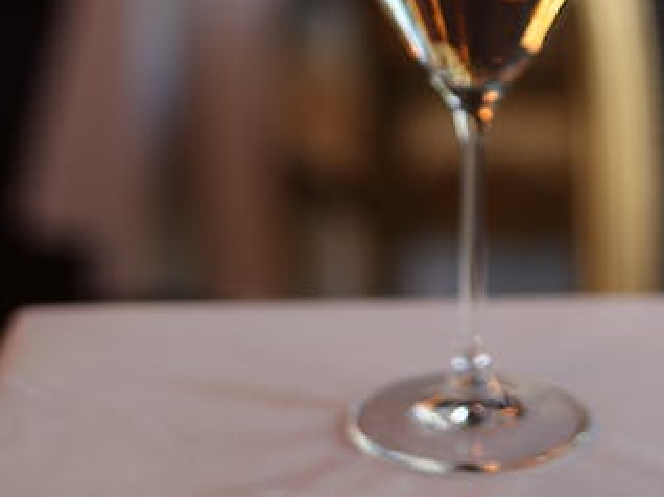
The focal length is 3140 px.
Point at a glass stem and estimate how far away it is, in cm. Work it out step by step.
Position in the image: (472, 253)
Edge pixels: (464, 107), (472, 389)
Apparent span = √((472 − 464)² + (389 − 107)²) = 282 px
Actual span ≈ 8.4 cm
Depth = focal length × actual span / apparent span = 3140 × 8.4 / 282 = 93.5 cm
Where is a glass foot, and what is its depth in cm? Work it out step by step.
Position in the image: (466, 424)
Edge pixels: (347, 424), (587, 424)
Apparent span = 587 − 347 = 240 px
Actual span ≈ 7.0 cm
Depth = focal length × actual span / apparent span = 3140 × 7.0 / 240 = 91.6 cm
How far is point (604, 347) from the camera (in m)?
0.986
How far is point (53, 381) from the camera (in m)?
0.943
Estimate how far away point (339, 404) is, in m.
0.935
